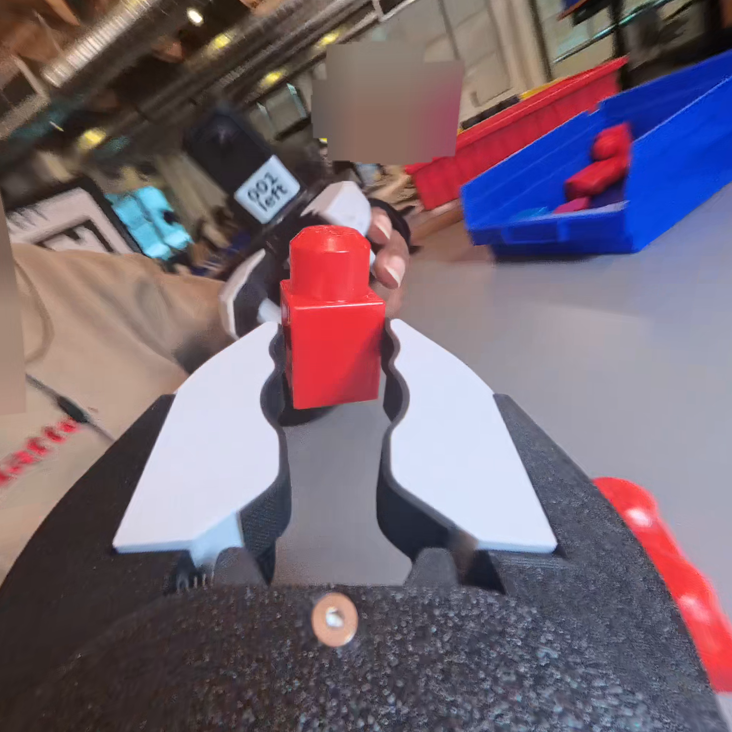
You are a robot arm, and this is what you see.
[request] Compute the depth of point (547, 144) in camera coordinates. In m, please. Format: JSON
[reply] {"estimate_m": 0.544}
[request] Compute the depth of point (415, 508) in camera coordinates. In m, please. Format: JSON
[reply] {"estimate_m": 0.070}
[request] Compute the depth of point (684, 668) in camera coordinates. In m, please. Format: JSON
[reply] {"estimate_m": 0.054}
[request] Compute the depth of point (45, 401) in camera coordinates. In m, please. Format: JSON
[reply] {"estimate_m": 0.252}
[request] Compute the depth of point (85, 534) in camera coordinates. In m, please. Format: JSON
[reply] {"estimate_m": 0.061}
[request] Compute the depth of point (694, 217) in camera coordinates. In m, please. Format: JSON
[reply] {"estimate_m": 0.394}
